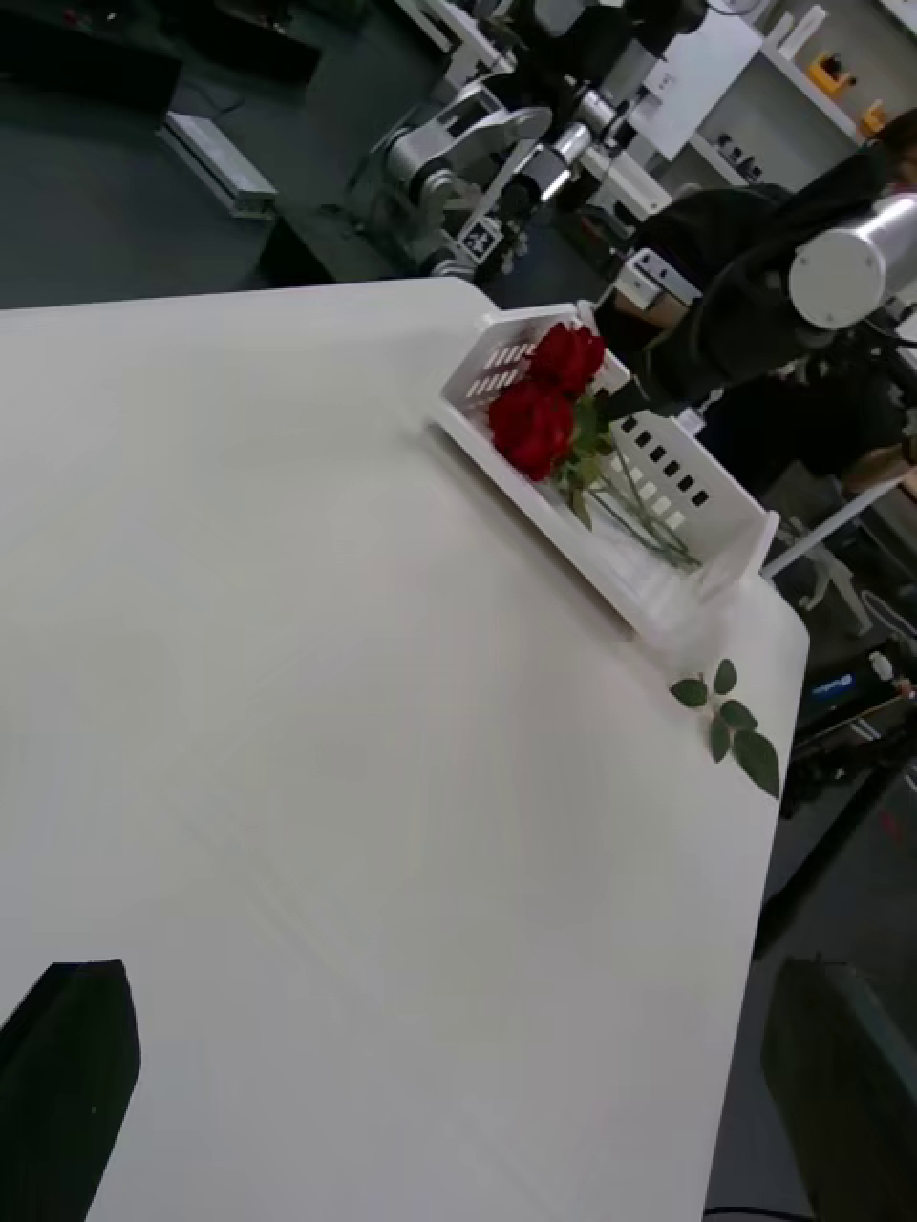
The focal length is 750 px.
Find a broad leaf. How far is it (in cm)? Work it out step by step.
Position in the image: (753, 753)
Edges: (739, 730), (779, 789)
Span in the image = sqrt((779 - 739)**2 + (789 - 730)**2) = 71 px
True span ~ 6.8 cm
Depth = focal length * true span / span in the image = 750 * 6.8 / 71 = 71.8 cm
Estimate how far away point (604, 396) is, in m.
0.847
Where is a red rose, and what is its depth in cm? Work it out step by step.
Position in the image: (533, 430)
Edges: (501, 394), (562, 455)
Span in the image = sqrt((562 - 501)**2 + (455 - 394)**2) = 86 px
True span ~ 9.2 cm
Depth = focal length * true span / span in the image = 750 * 9.2 / 86 = 80.2 cm
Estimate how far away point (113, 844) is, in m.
0.359
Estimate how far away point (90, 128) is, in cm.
223.1
